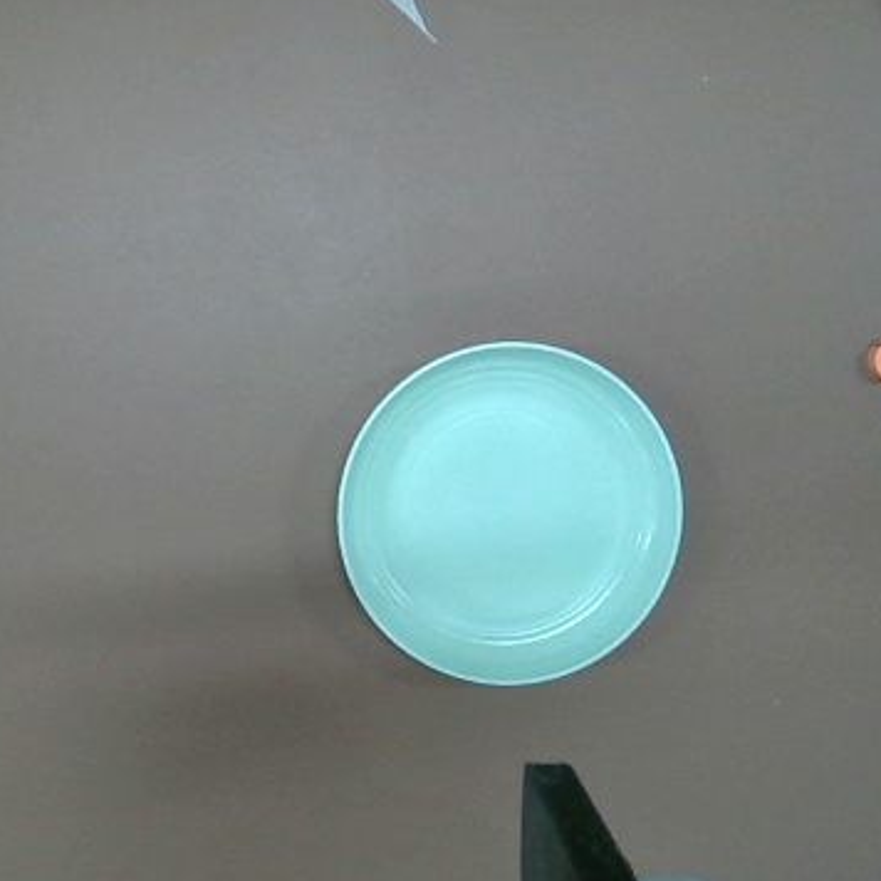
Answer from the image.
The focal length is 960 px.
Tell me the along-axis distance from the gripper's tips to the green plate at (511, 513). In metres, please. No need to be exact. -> ~0.40 m.
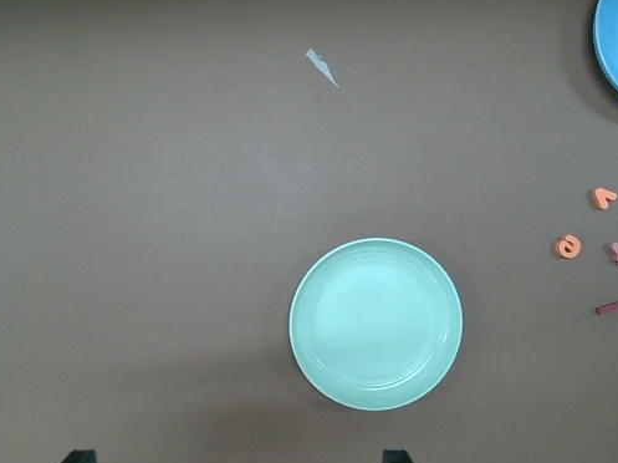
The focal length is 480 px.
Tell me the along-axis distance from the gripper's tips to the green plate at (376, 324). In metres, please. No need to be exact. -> ~0.40 m.
